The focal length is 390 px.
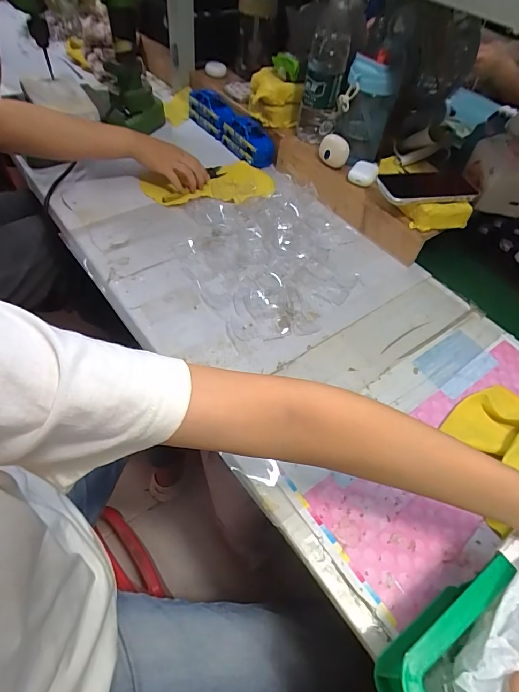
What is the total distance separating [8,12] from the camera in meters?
1.01

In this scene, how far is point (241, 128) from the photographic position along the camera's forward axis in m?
0.77

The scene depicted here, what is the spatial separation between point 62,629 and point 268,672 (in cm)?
28.0

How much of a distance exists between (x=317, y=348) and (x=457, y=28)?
696 mm

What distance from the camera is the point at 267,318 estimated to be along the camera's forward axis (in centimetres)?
53.6

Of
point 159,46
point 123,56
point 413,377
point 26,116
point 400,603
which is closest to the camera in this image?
point 400,603

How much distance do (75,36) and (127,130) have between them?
2.140 ft

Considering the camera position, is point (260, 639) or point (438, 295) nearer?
point (260, 639)

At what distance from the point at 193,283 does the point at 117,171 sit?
0.990ft

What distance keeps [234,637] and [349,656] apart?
0.15 m

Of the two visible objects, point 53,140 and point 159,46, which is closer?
point 53,140

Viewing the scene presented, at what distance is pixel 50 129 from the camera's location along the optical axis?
0.58 meters

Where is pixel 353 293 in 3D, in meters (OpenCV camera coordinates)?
(0.144, -0.080, 0.591)

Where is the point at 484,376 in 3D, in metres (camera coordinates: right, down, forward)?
(0.300, 0.040, 0.517)

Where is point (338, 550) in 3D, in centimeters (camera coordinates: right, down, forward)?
(7.5, 19.6, 37.1)

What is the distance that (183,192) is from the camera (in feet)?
2.24

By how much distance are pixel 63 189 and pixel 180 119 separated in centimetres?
39.2

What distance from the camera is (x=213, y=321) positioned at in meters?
0.53

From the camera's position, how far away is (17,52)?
100.2 centimetres

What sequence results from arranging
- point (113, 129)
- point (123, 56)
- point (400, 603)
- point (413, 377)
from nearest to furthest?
point (400, 603) → point (413, 377) → point (113, 129) → point (123, 56)

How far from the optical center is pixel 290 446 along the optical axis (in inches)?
10.71

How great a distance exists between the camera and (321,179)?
0.71 metres

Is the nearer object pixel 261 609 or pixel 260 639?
pixel 260 639
